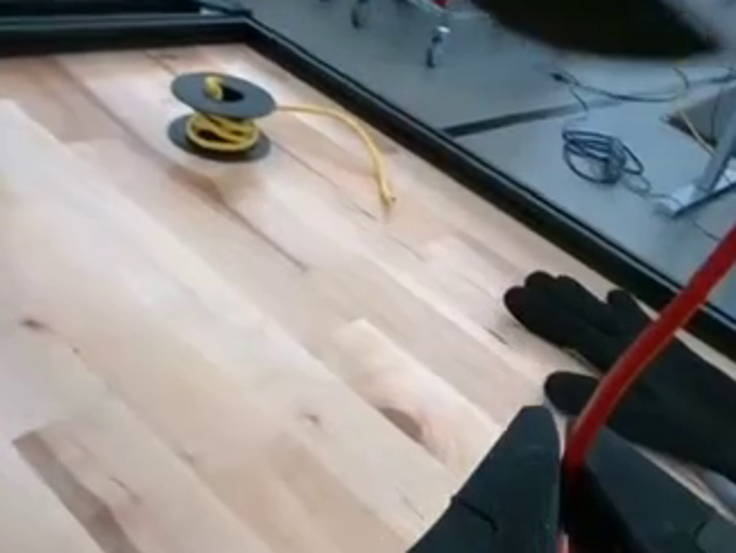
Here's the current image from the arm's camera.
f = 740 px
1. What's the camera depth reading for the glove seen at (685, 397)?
37.7 cm
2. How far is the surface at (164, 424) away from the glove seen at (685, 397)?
26.3 cm
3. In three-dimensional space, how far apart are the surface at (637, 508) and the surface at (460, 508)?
1.8 cm
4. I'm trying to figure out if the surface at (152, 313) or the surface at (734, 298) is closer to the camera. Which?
The surface at (152, 313)
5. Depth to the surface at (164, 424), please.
32.6 cm
